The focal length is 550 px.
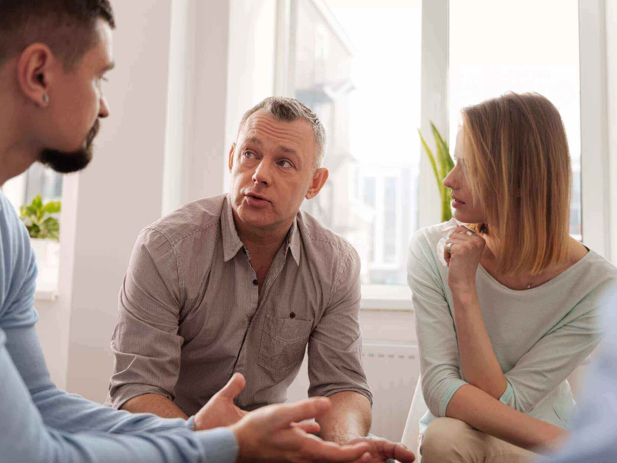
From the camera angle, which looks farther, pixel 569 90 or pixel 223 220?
pixel 569 90

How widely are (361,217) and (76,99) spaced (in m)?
2.21

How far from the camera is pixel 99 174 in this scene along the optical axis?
2437 millimetres

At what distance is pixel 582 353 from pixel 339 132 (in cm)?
186

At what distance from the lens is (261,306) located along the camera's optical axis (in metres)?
1.58

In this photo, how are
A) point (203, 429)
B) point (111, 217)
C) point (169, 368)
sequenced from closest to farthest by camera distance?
point (203, 429) → point (169, 368) → point (111, 217)

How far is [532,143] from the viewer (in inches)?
57.7

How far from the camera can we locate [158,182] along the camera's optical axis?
7.90 feet

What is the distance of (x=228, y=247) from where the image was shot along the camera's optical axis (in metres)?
1.55

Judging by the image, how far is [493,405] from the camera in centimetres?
130

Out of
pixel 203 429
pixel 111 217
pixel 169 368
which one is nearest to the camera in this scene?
pixel 203 429

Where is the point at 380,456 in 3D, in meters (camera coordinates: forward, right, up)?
(1.19, 0.15, -0.48)

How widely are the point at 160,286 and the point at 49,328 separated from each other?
58.7 inches

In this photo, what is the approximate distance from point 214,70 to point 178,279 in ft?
4.76

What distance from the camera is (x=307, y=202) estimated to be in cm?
301

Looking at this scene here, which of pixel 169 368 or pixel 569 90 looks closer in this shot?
pixel 169 368

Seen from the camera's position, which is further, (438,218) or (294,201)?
(438,218)

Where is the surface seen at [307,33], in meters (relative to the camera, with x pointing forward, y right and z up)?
(3.02, -0.01, 1.08)

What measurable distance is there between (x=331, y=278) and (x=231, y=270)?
0.97ft

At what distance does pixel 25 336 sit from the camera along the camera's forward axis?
1039 millimetres

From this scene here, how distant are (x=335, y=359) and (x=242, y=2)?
6.33 feet

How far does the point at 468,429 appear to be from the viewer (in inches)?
51.7

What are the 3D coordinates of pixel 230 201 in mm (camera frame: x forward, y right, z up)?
(1634, -231, 89)
